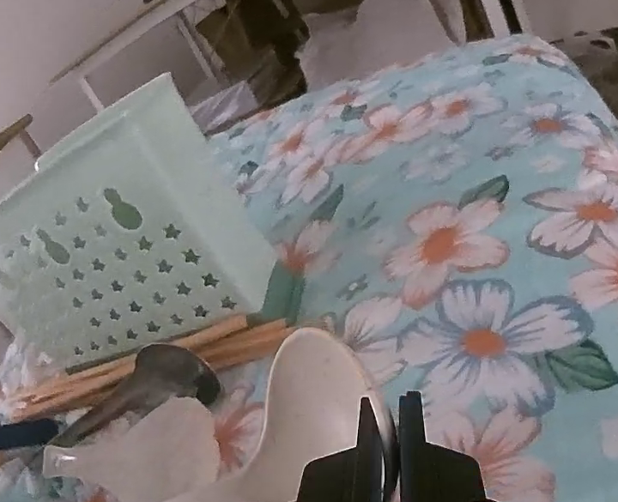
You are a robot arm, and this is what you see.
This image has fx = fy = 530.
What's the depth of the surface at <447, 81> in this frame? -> 397 millimeters
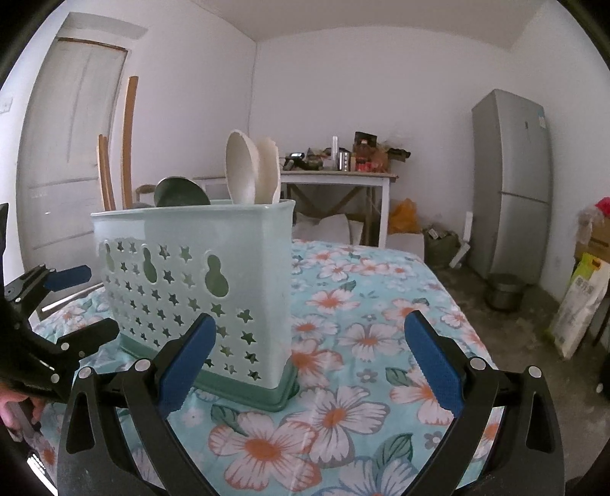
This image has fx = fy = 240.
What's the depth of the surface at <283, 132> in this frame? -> 2391 millimeters
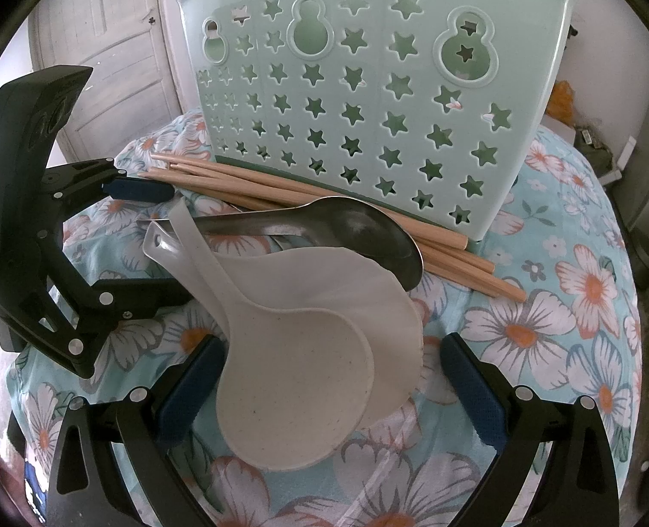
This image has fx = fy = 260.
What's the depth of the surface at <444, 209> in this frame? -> 135 millimeters
